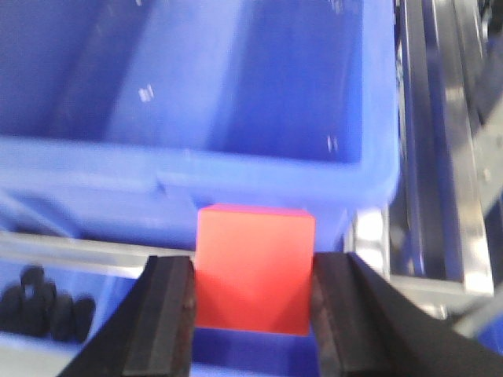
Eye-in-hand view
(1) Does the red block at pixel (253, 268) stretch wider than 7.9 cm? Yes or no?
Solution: No.
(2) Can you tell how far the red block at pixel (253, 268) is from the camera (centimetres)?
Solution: It's about 10.9 cm away.
